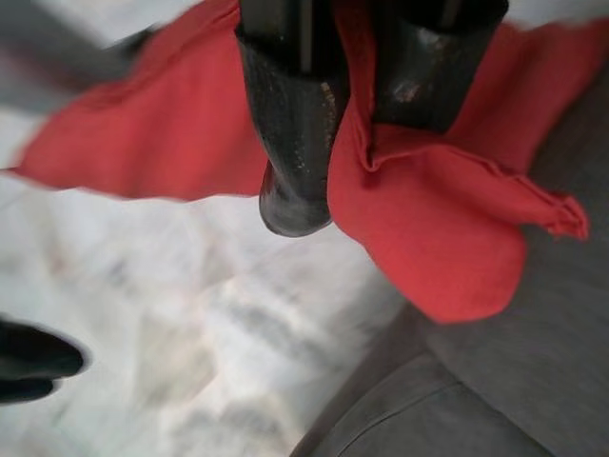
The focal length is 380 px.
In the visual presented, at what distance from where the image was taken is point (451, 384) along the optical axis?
36.2 cm

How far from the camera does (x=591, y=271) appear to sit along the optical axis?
26.6 cm

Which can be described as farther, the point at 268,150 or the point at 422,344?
the point at 422,344

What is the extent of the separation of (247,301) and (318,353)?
21.1 cm

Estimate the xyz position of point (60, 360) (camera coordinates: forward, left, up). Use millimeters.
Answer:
(212, 141, -74)

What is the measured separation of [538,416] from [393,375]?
151mm

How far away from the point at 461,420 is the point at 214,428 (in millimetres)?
973

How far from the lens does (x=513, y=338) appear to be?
31.2 cm

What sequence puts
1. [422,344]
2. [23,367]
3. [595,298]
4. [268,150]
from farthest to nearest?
[422,344] → [595,298] → [23,367] → [268,150]

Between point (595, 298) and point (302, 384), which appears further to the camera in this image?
point (302, 384)

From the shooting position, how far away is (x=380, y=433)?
0.419 meters

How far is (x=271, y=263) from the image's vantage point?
0.853 metres

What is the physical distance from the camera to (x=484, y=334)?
0.334m

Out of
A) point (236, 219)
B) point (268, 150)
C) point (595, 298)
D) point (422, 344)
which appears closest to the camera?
point (268, 150)

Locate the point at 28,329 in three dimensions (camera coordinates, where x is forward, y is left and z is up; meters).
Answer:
(0.206, 0.155, -0.055)

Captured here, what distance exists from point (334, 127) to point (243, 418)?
3.797 feet

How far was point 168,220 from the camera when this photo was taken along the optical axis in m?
0.909

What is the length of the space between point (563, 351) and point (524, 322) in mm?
33

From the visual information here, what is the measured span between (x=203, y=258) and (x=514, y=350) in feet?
2.421

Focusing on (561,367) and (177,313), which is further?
(177,313)

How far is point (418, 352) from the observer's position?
40.1 cm

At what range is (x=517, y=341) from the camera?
0.309 m

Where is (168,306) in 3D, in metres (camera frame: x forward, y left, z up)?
(1.006, 0.372, -0.203)
